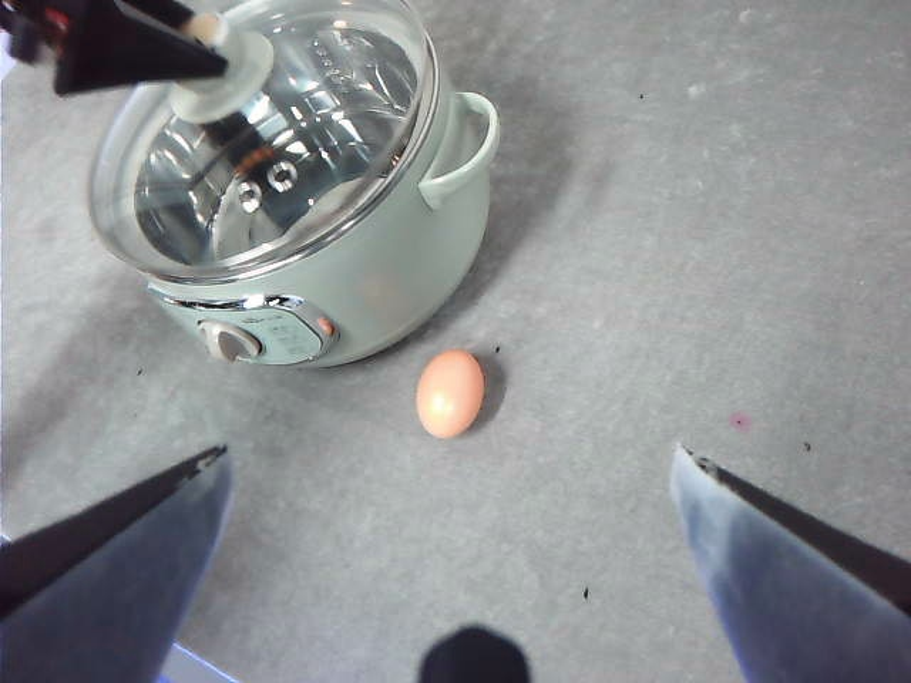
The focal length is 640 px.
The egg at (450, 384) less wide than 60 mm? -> yes
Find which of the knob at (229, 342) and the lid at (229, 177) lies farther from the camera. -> the lid
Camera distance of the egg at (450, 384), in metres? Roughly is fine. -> roughly 0.40 m
